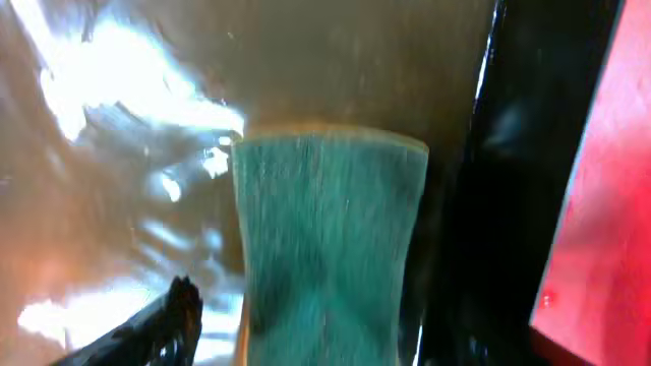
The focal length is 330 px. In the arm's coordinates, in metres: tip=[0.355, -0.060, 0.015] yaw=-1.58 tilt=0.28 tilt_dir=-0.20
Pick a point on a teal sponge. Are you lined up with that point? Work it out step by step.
Teal sponge: at (326, 244)
Where the gripper would land: (323, 290)
Error right in the image ≈ 0.000 m
Error up in the image ≈ 0.015 m
Image right, in the arm's axes = (cos(yaw), sin(yaw)) = (cos(-1.58), sin(-1.58)) = (-0.009, -1.000)
Image up, in the arm's axes = (-sin(yaw), cos(yaw)) = (1.000, -0.009)
Move = error right · image right + error up · image up = 0.000 · (-0.009, -1.000) + 0.015 · (1.000, -0.009) = (0.015, 0.000) m
New position = tip + move = (0.355, -0.060) + (0.015, 0.000) = (0.370, -0.060) m
Distance to move = √(0.015² + 0.000²) = 0.015 m
Lined up (within 0.02 m)? 0.015 < 0.02, so yes
